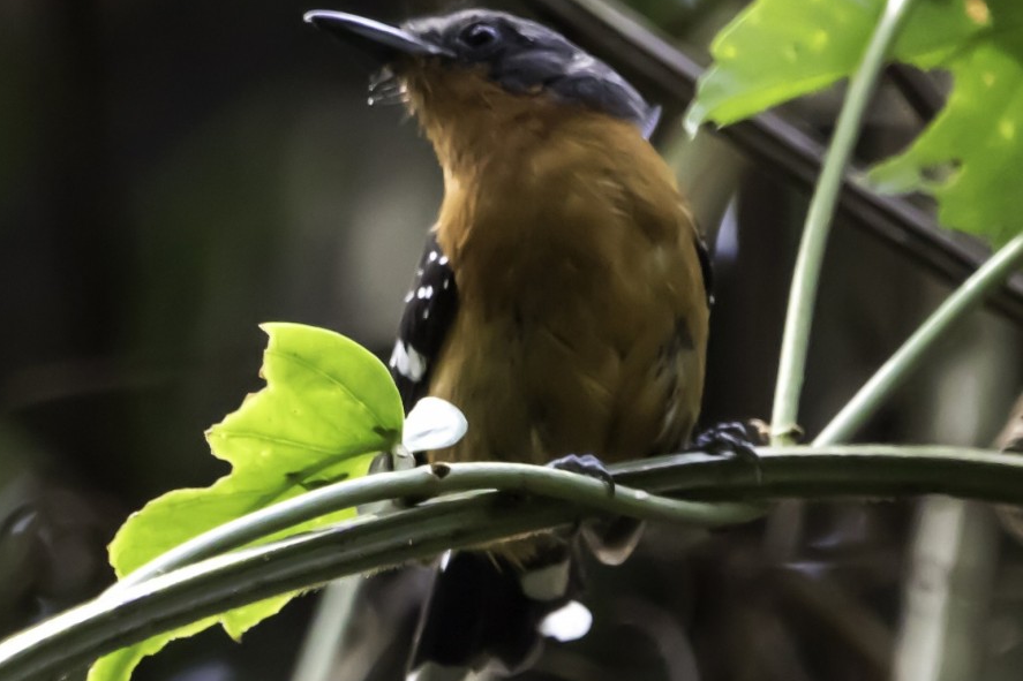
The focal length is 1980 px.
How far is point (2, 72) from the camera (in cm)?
52.5
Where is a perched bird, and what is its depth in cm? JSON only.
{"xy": [536, 302], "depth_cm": 36.8}
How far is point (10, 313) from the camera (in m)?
0.53
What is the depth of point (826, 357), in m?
0.51
